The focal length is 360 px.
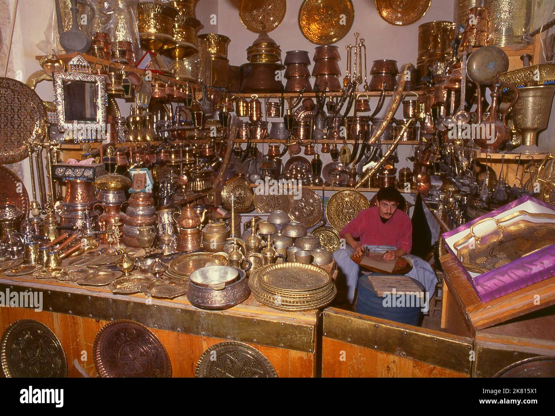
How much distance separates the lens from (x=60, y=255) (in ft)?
7.36

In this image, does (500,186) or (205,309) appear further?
(500,186)

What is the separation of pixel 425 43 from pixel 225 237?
4022mm

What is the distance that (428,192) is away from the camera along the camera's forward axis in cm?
451

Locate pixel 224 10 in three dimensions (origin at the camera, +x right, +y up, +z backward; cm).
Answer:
(-85, 318, -578)

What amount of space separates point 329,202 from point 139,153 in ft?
8.62

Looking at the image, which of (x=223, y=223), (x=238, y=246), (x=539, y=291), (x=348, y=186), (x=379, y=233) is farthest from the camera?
(x=348, y=186)

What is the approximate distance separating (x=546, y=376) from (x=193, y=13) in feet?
17.8

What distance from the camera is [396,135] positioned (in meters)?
4.83

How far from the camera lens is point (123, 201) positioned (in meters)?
2.62

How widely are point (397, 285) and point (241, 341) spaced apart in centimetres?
162

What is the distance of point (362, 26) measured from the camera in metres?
5.29

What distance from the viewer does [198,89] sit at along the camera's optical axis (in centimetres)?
460

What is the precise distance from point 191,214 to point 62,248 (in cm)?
85

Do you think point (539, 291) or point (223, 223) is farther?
point (223, 223)

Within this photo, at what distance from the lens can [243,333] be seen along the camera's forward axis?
5.36ft

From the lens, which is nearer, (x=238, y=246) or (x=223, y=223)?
(x=238, y=246)

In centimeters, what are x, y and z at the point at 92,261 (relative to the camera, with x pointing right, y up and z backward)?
(-114, -33, -221)

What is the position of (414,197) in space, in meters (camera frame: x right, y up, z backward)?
(2.02, 0.16, -5.26)

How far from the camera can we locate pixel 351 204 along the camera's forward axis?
4880 mm

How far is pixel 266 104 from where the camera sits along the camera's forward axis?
17.6ft

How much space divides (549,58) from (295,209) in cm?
328

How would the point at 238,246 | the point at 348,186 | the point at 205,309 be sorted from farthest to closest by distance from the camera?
the point at 348,186
the point at 238,246
the point at 205,309
